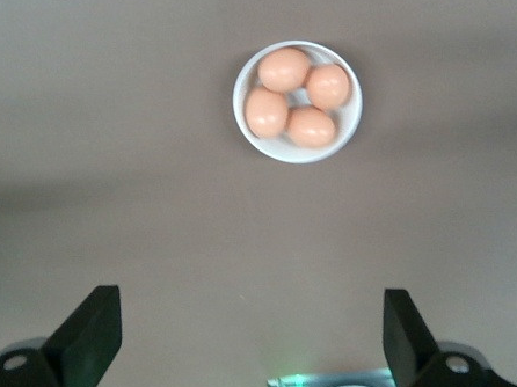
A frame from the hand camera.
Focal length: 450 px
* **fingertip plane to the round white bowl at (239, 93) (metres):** 0.279
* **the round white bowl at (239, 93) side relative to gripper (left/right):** left
